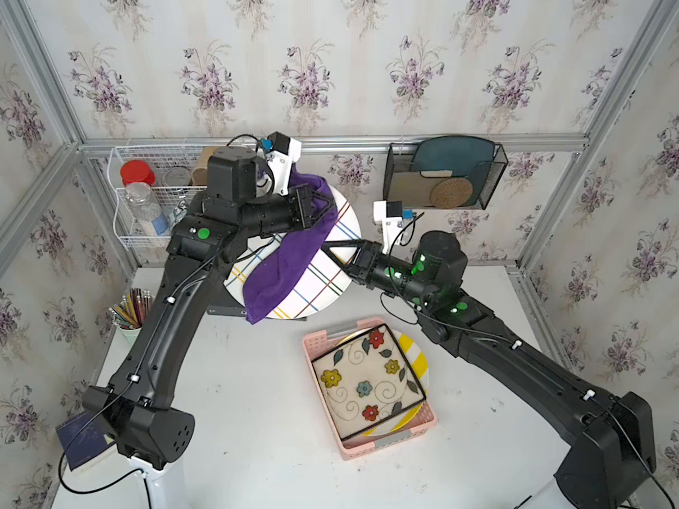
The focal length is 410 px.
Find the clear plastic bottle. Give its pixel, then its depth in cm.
(139, 194), 86.5 cm
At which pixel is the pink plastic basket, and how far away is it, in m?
(324, 339), 0.985 m
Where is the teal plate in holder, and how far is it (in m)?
(465, 156), 0.941 m
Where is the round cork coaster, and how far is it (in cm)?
(447, 193), 99.0 cm
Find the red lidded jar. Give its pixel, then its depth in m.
(132, 170), 0.922 m
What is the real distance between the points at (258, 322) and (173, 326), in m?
0.215
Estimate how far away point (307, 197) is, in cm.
59.9
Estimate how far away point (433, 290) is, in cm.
58.6
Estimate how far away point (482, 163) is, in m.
0.925
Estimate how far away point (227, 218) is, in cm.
54.6
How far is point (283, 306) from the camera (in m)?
0.689
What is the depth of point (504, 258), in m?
1.279
